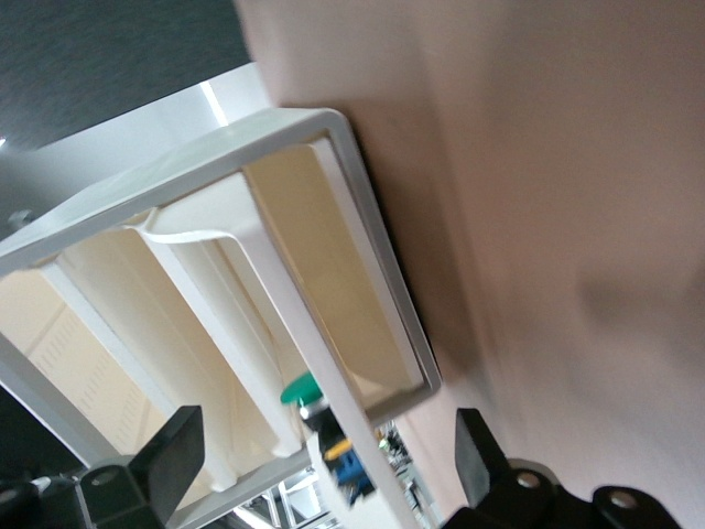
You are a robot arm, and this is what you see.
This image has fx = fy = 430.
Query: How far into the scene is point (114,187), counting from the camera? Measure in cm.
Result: Close to 39.3 cm.
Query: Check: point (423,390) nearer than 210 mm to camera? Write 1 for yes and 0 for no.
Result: 0
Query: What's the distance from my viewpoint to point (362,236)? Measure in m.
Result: Roughly 0.335 m from the viewpoint.
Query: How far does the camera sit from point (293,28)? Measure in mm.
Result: Close to 342 mm.
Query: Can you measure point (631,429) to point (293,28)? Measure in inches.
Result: Approximately 13.8 in.
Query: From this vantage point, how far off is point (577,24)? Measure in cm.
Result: 9.7 cm from the camera.
